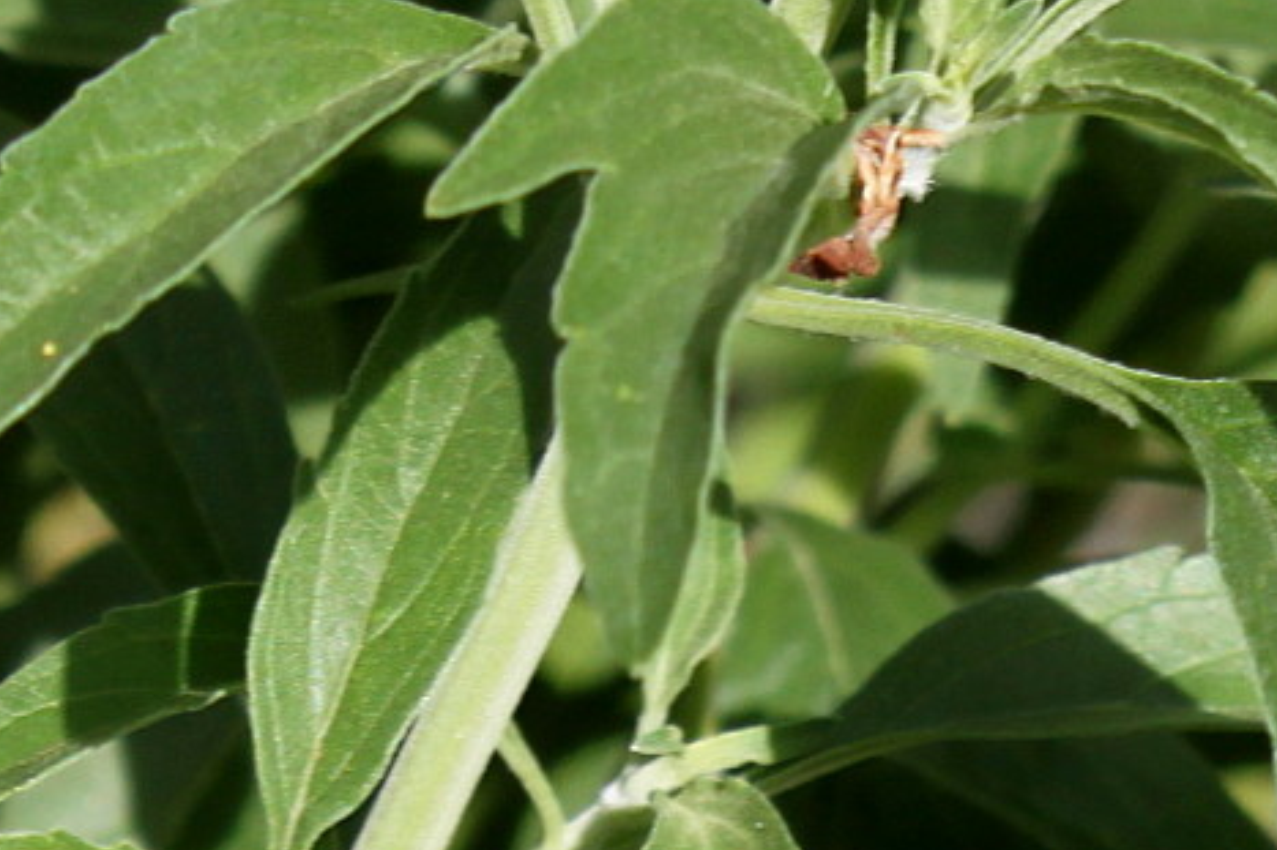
depth to the brown dried plant part at <873, 200> = 35 centimetres
